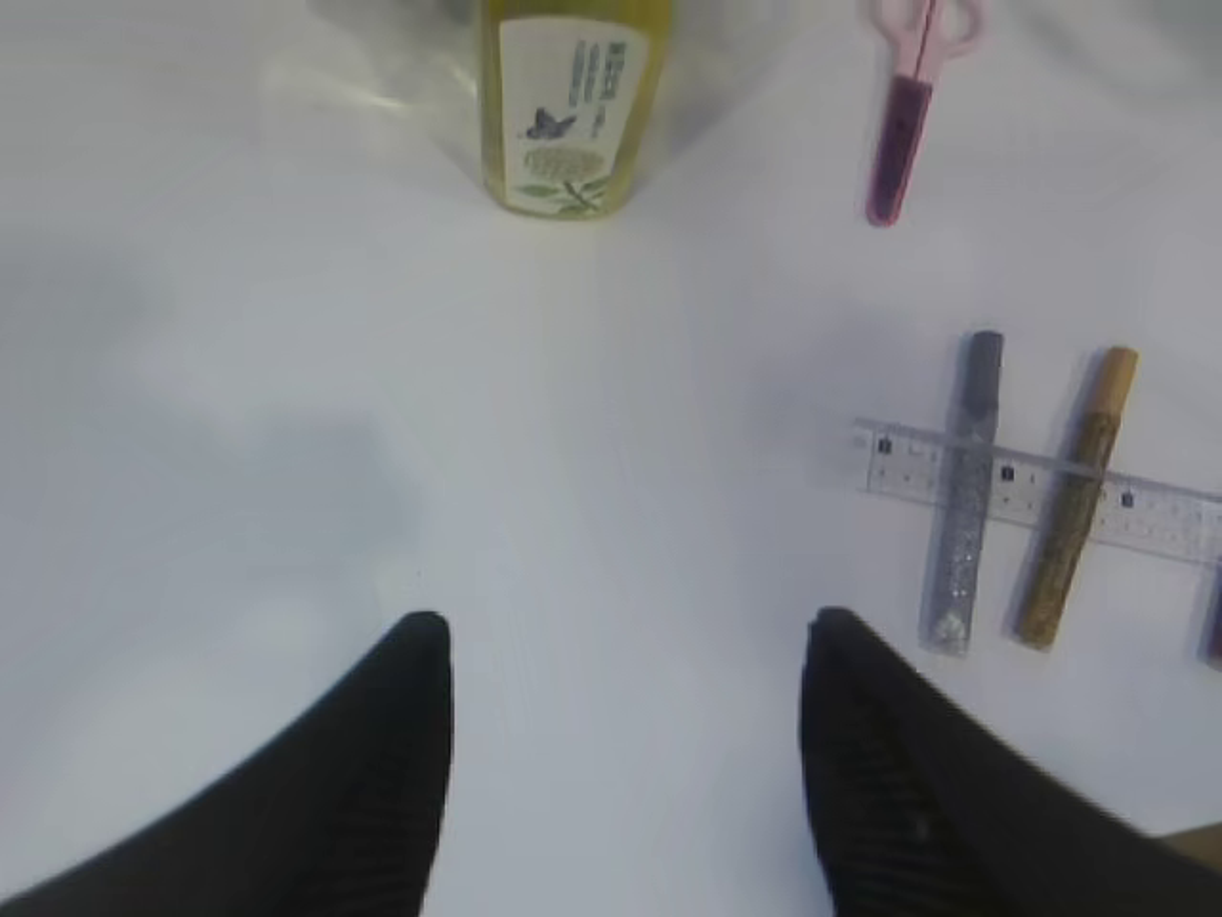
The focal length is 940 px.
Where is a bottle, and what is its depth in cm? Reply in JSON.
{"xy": [569, 67], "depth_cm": 28.2}
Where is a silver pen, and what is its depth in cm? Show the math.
Position in the image: (969, 472)
Opposite edges: (946, 651), (987, 331)
Size in pixels = √((987 - 946)² + (651 - 331)²) = 323 px
Actual size ≈ 13.1 cm
Distance = focal length × actual size / size in pixels = 940 × 13.1 / 323 = 38.1 cm
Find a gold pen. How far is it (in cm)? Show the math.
Position in the image: (1072, 520)
Opposite edges: (1032, 646), (1123, 349)
Size in pixels = √((1123 - 1032)² + (646 - 349)²) = 311 px
Actual size ≈ 13.0 cm
Distance = focal length × actual size / size in pixels = 940 × 13.0 / 311 = 39.3 cm
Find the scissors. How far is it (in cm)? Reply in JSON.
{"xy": [919, 39], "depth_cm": 42.3}
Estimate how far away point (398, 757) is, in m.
0.094
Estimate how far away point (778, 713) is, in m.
0.352
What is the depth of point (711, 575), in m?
0.359
